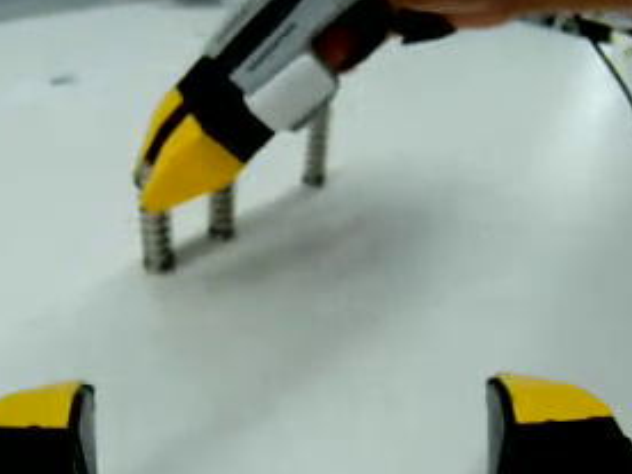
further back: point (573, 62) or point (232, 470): Point (573, 62)
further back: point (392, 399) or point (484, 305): Point (484, 305)
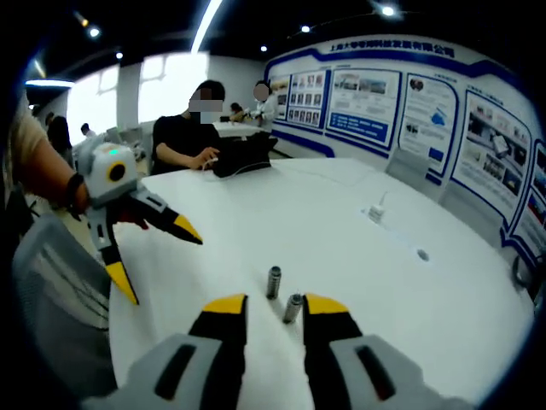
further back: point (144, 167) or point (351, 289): Point (144, 167)
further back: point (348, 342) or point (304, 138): Point (304, 138)
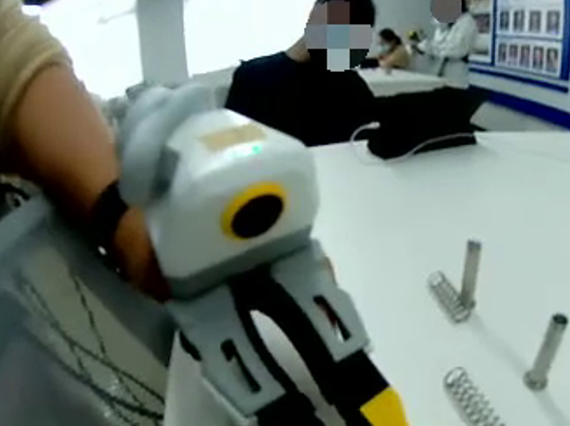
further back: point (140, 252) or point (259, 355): Point (140, 252)
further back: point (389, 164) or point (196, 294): Point (389, 164)
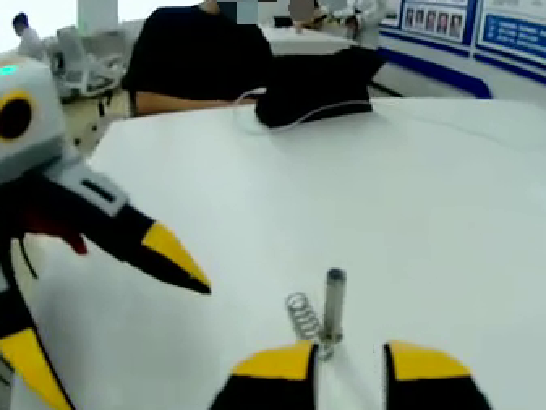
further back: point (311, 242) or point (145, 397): Point (311, 242)
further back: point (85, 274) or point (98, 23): Point (98, 23)
